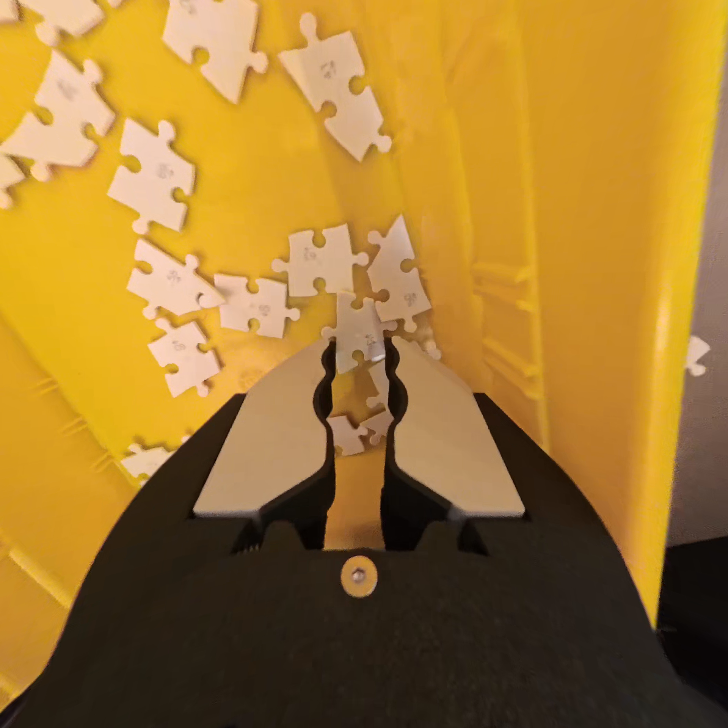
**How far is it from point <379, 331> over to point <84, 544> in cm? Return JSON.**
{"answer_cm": 17.3}

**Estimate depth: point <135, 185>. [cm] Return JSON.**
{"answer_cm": 11.6}

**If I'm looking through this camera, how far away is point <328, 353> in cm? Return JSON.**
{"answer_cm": 11.5}

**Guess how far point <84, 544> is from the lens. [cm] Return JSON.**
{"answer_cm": 14.5}

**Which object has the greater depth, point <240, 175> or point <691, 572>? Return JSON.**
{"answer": "point <691, 572>"}

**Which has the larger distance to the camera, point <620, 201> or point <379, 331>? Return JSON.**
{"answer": "point <379, 331>"}

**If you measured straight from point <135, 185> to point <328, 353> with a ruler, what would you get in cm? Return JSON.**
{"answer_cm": 9.7}

